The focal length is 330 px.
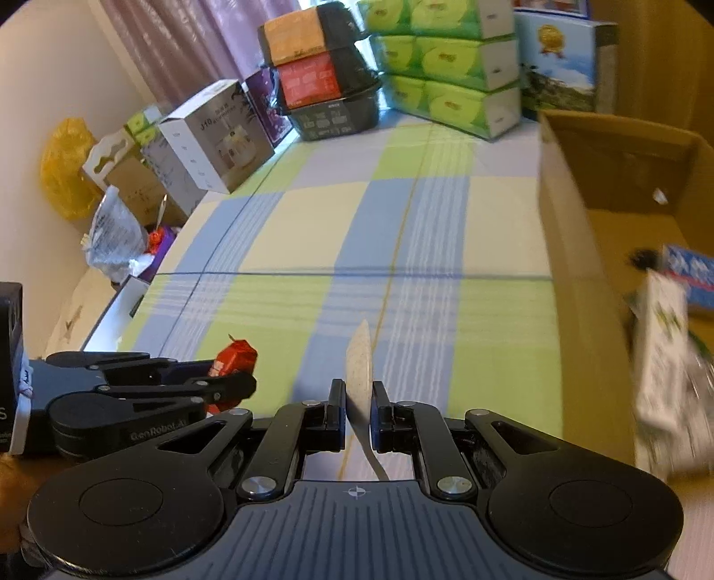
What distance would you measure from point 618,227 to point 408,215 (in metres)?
0.265

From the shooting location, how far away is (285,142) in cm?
63.2

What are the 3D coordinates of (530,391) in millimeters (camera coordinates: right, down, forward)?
(144, 68, 245)

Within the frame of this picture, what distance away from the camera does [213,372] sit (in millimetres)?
221

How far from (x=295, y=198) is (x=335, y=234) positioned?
0.410ft

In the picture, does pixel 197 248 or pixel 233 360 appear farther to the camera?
pixel 197 248

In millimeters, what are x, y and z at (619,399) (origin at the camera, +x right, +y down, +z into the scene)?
(121, 41, 115)

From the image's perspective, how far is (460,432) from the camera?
3.34 inches

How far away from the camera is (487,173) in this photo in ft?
1.331

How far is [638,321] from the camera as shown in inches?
7.51

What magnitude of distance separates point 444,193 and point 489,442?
0.390m

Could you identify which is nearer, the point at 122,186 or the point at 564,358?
the point at 564,358

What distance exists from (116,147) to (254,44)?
30.78 inches

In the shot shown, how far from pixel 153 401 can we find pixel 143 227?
4.223 ft

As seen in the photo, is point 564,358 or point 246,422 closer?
point 246,422

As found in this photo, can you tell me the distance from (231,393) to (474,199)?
34.9 cm

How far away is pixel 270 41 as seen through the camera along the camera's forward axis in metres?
0.422

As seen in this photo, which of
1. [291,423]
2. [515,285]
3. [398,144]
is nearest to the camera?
[291,423]

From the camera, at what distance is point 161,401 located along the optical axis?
0.148m

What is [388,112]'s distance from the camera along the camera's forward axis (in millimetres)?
590

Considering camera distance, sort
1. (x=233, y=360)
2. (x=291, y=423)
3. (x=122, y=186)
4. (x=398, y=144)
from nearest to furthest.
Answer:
(x=291, y=423)
(x=233, y=360)
(x=398, y=144)
(x=122, y=186)

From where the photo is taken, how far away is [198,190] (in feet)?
3.998

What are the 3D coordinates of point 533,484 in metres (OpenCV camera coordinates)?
(0.034, 0.034, 0.052)
